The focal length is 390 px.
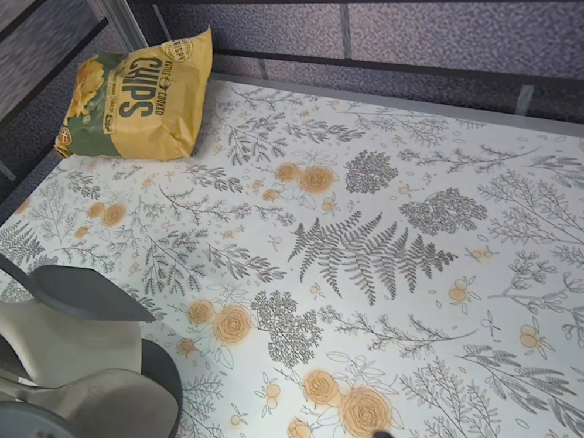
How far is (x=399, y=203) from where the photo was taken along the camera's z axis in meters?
0.455

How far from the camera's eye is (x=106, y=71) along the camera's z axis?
566mm

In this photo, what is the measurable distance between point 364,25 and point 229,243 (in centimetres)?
30.3

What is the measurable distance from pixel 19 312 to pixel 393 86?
51.4 cm

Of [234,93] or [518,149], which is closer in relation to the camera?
[518,149]

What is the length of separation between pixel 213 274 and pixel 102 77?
34.9cm

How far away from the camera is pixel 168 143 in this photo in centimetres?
55.0

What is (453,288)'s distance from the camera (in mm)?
393

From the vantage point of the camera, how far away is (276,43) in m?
0.608

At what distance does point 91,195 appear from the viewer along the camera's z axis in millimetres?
569

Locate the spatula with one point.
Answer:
[91, 295]

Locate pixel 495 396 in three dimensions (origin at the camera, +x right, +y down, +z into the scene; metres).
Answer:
(0.151, 0.128, 0.340)

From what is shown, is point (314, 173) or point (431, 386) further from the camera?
point (314, 173)

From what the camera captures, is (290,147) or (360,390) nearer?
(360,390)

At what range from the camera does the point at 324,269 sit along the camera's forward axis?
426mm

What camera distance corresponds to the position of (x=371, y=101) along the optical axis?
559 mm

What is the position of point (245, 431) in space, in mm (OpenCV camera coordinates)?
(-43, 178, 347)

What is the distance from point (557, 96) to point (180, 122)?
17.29 inches
